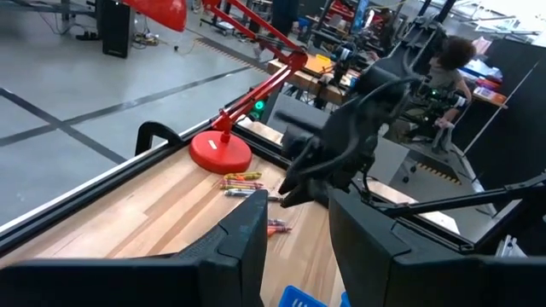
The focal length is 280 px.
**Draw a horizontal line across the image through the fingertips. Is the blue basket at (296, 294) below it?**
yes

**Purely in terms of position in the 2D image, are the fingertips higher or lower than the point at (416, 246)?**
higher

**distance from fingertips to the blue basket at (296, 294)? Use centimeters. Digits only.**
31.1

